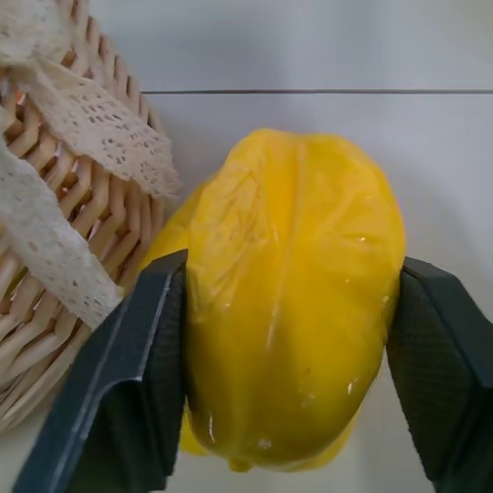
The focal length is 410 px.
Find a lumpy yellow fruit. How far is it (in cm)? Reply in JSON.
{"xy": [292, 235], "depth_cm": 7.8}
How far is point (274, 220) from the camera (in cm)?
8.0
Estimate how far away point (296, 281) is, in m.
0.073
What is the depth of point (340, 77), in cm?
18.3
